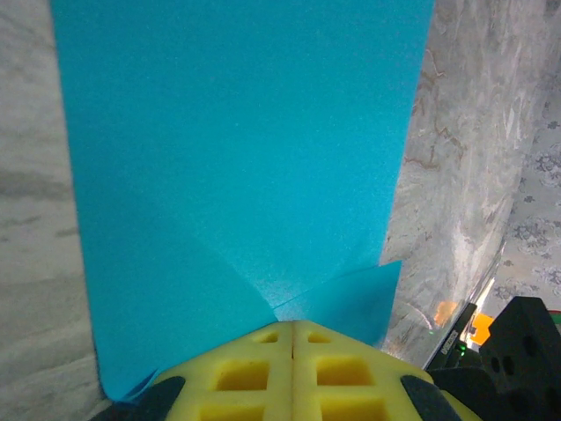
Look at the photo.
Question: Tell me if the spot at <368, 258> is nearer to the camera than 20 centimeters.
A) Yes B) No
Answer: A)

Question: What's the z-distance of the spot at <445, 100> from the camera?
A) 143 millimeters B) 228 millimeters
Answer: A)

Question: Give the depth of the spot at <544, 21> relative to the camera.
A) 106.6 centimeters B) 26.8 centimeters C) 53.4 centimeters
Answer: B)

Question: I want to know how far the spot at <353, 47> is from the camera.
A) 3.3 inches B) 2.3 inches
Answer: A)

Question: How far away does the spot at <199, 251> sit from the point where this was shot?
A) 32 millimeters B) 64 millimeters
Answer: B)

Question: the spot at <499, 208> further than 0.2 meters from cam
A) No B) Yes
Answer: B)

